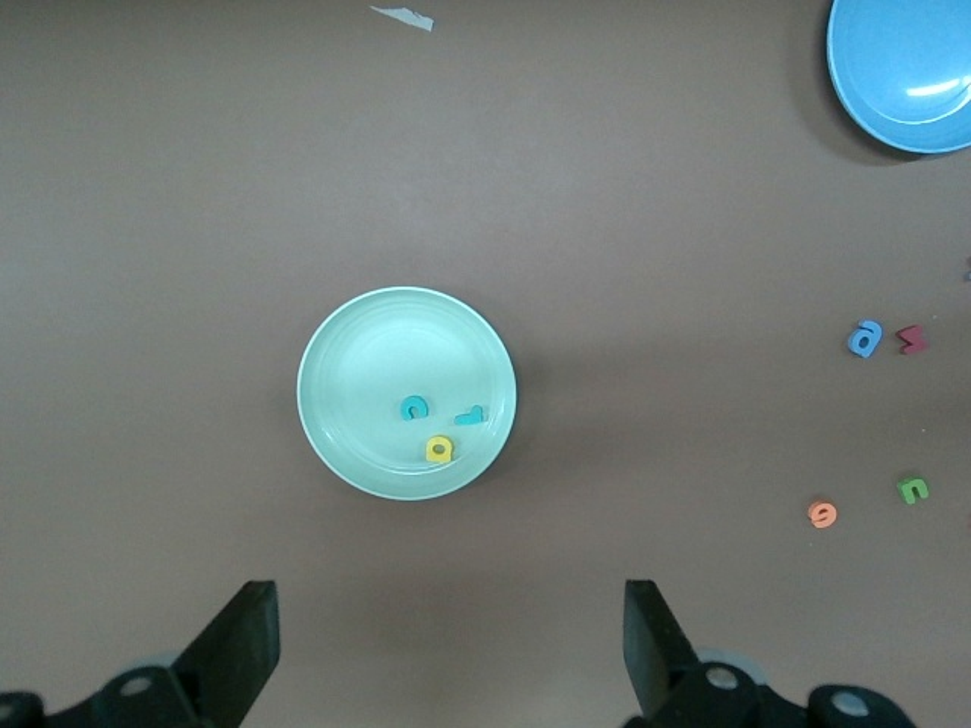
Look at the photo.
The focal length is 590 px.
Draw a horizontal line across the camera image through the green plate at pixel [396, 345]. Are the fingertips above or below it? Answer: The fingertips appear below the green plate at pixel [396, 345] in the camera image.
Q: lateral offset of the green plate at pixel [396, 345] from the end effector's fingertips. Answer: 7.7 cm left, more or less.
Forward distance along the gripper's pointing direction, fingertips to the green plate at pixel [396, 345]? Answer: 38.6 cm from the fingertips.
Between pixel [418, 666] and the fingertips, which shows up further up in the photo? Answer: In the photo, the fingertips appear further up.
